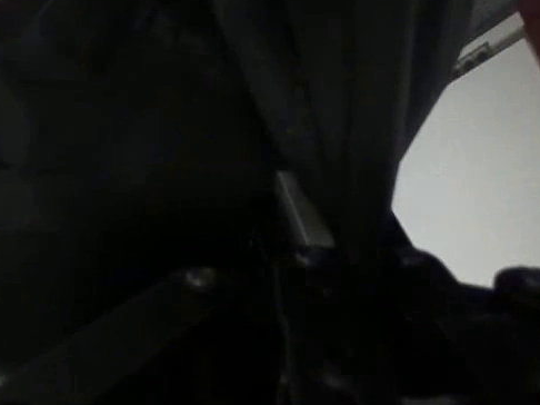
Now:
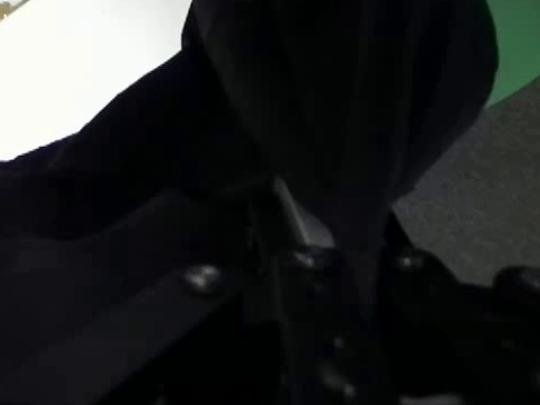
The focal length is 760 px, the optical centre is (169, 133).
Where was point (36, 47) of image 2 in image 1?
out of view
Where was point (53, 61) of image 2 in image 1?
out of view
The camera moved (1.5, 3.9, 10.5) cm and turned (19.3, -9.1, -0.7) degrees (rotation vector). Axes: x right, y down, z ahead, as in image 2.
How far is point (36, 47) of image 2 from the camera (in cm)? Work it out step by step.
Match in image 1: out of view, so can't triangulate
Estimated depth ≈ 97.0 cm
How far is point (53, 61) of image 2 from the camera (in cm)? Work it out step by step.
Match in image 1: out of view, so can't triangulate
Estimated depth ≈ 98.1 cm
